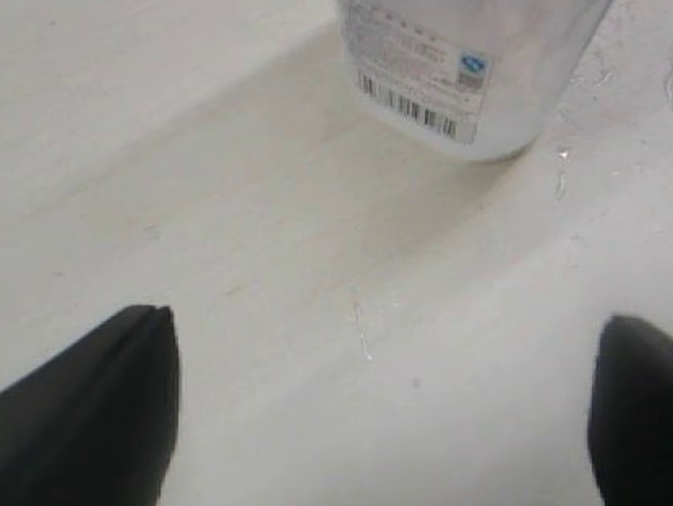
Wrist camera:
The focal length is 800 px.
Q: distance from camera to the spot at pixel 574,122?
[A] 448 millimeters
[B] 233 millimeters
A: [B] 233 millimeters
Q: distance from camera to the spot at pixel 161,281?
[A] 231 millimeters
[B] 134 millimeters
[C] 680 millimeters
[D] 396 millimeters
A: [A] 231 millimeters
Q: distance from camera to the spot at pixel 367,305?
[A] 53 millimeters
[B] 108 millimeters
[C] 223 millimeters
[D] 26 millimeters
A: [C] 223 millimeters
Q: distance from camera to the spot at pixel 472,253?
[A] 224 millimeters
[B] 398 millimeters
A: [A] 224 millimeters
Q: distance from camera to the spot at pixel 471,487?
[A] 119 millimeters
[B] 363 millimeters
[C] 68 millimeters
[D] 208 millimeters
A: [D] 208 millimeters
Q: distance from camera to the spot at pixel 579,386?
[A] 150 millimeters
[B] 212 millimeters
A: [B] 212 millimeters
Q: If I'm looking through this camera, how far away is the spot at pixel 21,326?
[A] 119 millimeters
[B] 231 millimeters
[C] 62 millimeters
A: [B] 231 millimeters
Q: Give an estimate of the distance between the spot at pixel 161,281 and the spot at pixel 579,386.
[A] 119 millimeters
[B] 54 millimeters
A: [A] 119 millimeters
